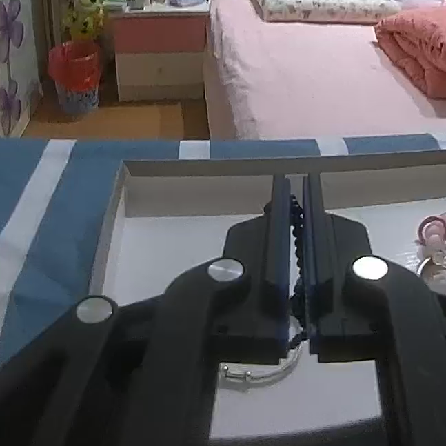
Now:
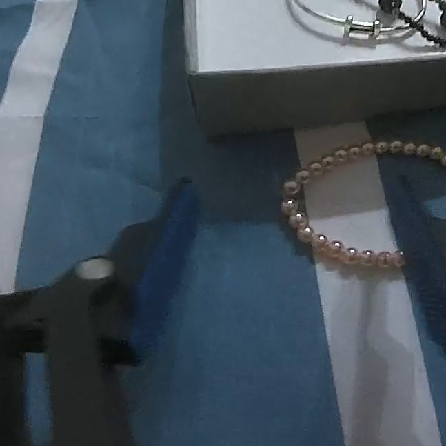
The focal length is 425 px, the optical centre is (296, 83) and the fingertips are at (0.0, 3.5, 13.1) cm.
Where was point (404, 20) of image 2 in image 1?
[277, 365]
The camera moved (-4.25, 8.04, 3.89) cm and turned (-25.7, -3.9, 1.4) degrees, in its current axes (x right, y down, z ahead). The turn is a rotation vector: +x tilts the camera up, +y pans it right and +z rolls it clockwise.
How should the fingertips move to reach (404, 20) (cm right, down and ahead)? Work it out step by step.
Same point in image 1: (277, 365)
Lens distortion: too large to triangulate
Depth: about 18.5 cm
Right of the camera = (x - centre x) * depth / focal length = (404 - 296) * 18.5 / 425 = 4.7 cm
Down from the camera = (y - centre y) * depth / focal length = (20 - 83) * 18.5 / 425 = -2.7 cm
From the fingertips = (right, down, depth) - fingertips = (4.7, -2.7, 18.5) - (0.0, 3.5, 13.1) = (4.7, -6.2, 5.4) cm
Between the fingers? no
